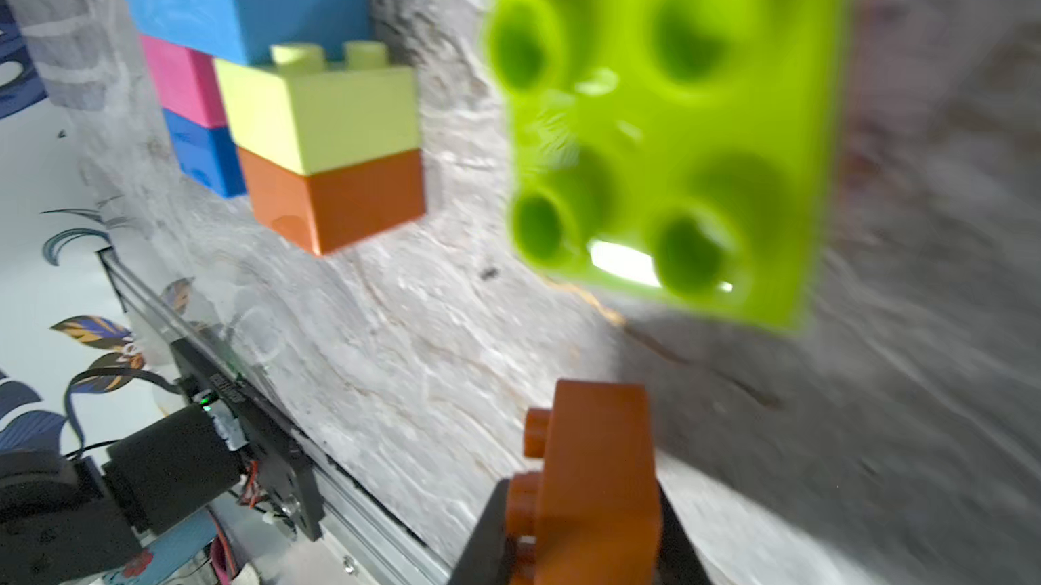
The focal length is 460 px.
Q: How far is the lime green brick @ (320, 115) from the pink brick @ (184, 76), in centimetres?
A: 5.1
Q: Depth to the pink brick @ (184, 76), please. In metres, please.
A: 0.118
